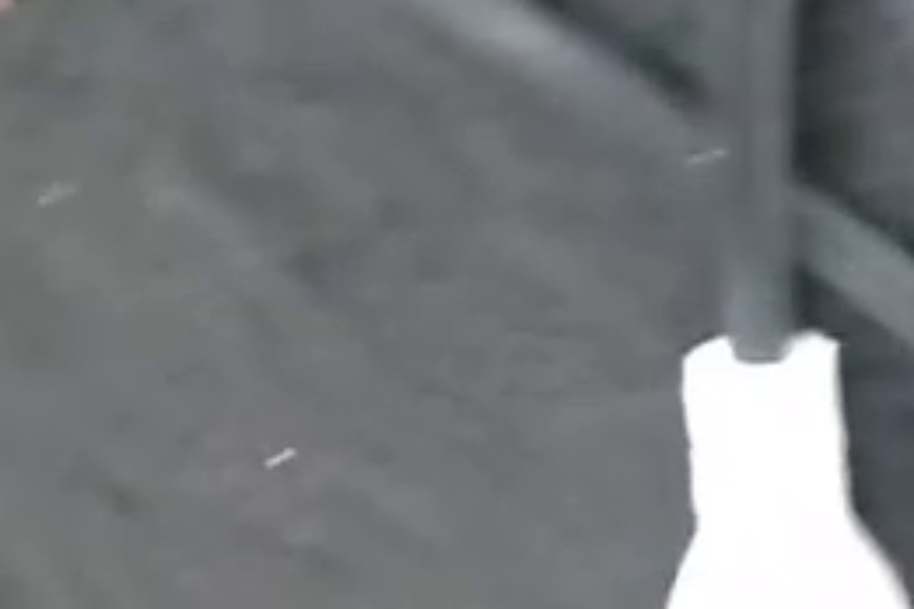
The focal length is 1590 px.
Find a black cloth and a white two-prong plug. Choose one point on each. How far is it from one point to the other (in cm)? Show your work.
Black cloth: pixel (29, 376), depth ≈ 14.5 cm
White two-prong plug: pixel (779, 600), depth ≈ 13.6 cm
Offset in the image plane ≈ 7.0 cm
Depth offset = 14.5 - 13.6 = 0.9 cm
Total distance = √(offset in the image plane² + depth offset²) = √(7.0² + 0.9²) = 7.1 cm
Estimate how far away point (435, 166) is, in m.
0.120
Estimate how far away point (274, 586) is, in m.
0.156
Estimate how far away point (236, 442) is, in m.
0.144
